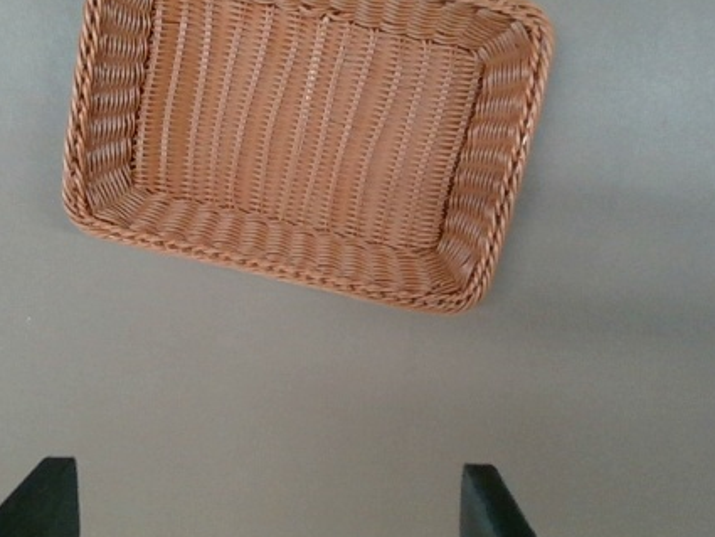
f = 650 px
The gripper's remaining advance to be level with the brown basket located at x=106, y=76 is 0.358 metres.
The alignment correction needed for the brown basket located at x=106, y=76 in the gripper's frame is 0.150 metres to the left and 0.169 metres up.
